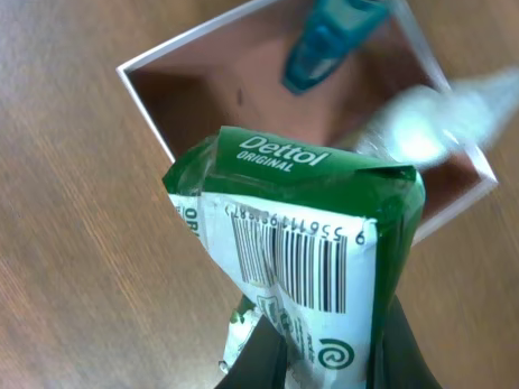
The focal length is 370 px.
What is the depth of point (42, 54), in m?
0.283
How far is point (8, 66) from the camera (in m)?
0.278
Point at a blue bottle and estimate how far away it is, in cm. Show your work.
Pixel: (351, 9)
Edge pixels: (313, 10), (353, 47)
Size in pixels = √((353 - 313)² + (47 - 10)²) = 54 px
Real size ≈ 3.2 cm
Distance from the camera = focal length × real size / size in pixels = 370 × 3.2 / 54 = 21.9 cm
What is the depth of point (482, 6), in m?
0.376
